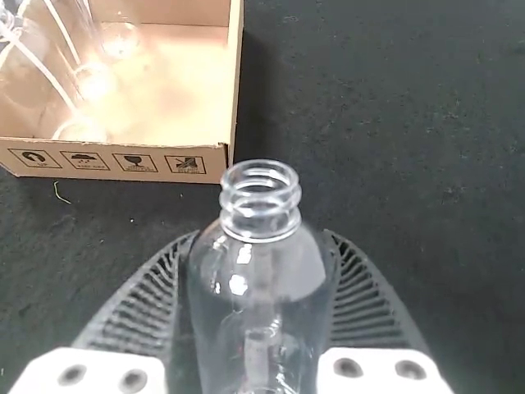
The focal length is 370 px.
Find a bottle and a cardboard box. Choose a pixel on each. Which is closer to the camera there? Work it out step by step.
Bottle: at (261, 270), depth ≈ 10.4 cm
Cardboard box: at (172, 115), depth ≈ 28.3 cm
Comparison: 10.4 < 28.3
Closer: bottle
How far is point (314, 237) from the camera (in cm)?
11.5
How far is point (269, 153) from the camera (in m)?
0.269
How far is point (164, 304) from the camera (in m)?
0.098
